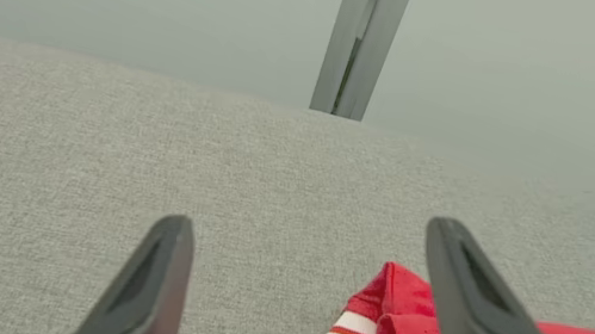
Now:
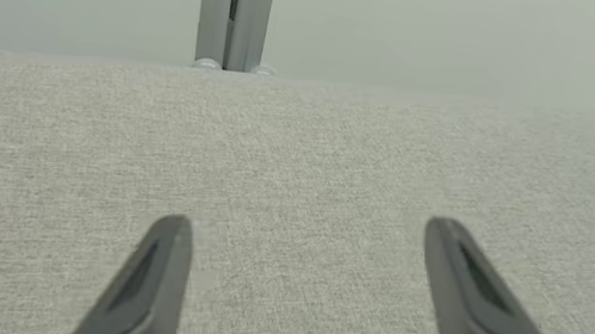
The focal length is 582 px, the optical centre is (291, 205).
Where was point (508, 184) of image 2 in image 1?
[566, 231]
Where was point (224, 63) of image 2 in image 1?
[331, 120]
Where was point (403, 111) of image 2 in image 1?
[487, 169]
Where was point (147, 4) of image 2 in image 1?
[277, 63]
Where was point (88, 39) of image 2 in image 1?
[225, 85]
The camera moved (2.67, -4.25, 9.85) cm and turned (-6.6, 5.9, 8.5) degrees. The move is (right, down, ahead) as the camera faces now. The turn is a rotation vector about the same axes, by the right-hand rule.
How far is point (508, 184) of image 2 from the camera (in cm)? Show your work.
Same point in image 1: (566, 231)
Lens distortion: small
Without the rotation = (566, 231) rotated by (6.6, -5.9, -8.5) degrees = (493, 129)
Disparity in y = 129 - 184 = -55 px
Pixels from centre = 129 - 205 = -76 px
Depth = (focal length * move down - pixels from centre * move ahead) / disparity = (582 * (-4.25) - (-76) * 9.85) / (-55) = (-2473.5 - (-748.6)) / (-55) = -1724.9 / (-55) = 31.4 cm
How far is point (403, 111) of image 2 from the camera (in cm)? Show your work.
Same point in image 1: (487, 169)
Lens distortion: small
Without the rotation = (487, 169) rotated by (6.6, -5.9, -8.5) degrees = (413, 79)
Disparity in y = 79 - 111 = -32 px
Pixels from centre = 79 - 205 = -126 px
Depth = (focal length * move down - pixels from centre * move ahead) / disparity = (582 * (-4.25) - (-126) * 9.85) / (-32) = (-2473.5 - (-1241.1)) / (-32) = -1232.4 / (-32) = 38.5 cm
